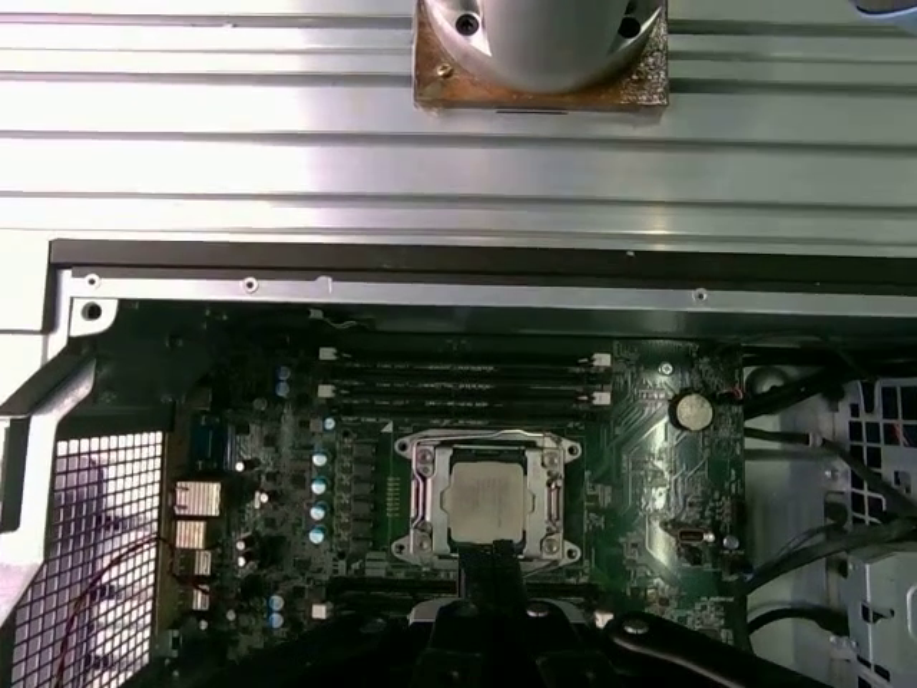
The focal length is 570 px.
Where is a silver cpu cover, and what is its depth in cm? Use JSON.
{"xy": [485, 486], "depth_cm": 30.6}
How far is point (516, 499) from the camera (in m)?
0.306
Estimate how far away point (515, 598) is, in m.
0.125
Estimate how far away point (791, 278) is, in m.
0.171
